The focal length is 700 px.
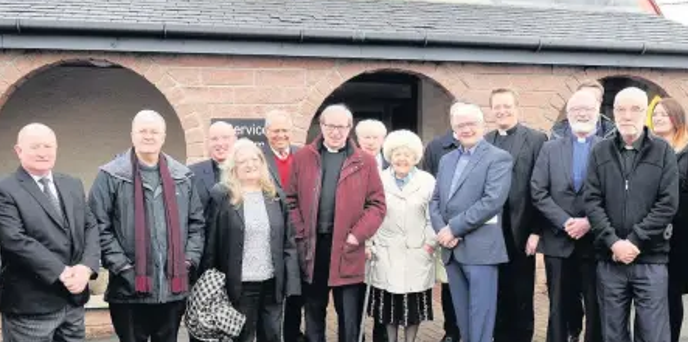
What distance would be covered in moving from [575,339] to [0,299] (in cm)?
427

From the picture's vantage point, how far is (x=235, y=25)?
6.73 metres

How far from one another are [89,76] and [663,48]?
6.73 m

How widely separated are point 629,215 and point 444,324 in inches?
92.7

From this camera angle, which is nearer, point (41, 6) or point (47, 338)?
point (47, 338)

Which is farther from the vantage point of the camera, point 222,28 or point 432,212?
point 222,28

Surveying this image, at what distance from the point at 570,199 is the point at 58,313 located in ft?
10.7

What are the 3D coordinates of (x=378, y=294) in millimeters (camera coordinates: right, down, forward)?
(258, 913, 5262)

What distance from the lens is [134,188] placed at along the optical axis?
4404mm

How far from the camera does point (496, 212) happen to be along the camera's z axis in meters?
4.75

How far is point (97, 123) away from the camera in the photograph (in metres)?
8.67

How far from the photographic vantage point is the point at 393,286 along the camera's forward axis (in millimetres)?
5070

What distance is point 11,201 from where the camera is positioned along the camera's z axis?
3955 millimetres

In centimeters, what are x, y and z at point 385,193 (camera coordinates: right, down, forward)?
(31, 16, 513)

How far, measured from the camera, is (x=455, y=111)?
16.1 feet

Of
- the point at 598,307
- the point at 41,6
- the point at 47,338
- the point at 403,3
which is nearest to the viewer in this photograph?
the point at 47,338

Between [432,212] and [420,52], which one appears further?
[420,52]

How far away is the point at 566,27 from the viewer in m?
7.99

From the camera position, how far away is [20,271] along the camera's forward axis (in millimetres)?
3992

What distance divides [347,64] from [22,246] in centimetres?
400

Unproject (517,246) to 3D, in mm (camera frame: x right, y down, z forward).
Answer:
(1279, 553, 5125)

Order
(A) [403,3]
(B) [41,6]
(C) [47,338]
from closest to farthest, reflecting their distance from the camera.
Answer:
(C) [47,338] → (B) [41,6] → (A) [403,3]

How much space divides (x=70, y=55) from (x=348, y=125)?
307cm
